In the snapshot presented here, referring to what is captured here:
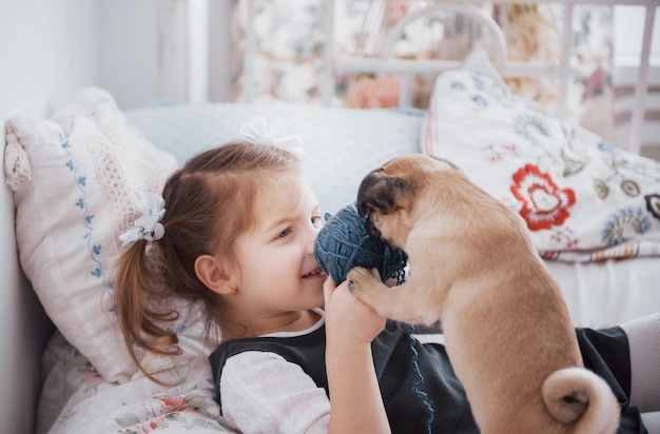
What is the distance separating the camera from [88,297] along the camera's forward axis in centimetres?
109

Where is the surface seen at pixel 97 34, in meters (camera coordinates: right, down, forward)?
(-0.59, -0.47, 1.73)

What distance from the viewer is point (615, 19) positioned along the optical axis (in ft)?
8.80

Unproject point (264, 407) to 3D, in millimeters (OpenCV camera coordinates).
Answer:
(-88, 254, 909)

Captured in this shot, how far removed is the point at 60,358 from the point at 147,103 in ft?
3.17

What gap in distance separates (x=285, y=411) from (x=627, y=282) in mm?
791

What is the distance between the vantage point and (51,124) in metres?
1.11

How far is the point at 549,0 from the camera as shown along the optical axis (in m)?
1.84

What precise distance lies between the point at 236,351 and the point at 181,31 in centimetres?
134

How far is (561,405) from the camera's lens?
67 cm

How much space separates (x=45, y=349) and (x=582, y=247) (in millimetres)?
1049

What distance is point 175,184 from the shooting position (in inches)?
43.7

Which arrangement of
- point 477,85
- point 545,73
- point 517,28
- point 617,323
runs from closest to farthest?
1. point 617,323
2. point 477,85
3. point 545,73
4. point 517,28

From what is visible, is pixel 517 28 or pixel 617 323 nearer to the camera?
pixel 617 323

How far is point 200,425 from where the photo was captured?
951 mm

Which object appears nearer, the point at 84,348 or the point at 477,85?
the point at 84,348

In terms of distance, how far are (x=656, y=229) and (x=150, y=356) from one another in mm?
1036

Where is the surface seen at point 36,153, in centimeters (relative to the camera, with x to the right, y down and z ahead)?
(-45, -10, 105)

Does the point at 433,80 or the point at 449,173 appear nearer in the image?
the point at 449,173

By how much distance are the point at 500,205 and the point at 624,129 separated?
2057 millimetres

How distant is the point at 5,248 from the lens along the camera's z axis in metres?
1.01

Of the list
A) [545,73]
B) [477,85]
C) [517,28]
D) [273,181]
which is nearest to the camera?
[273,181]

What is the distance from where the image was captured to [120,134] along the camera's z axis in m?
1.28
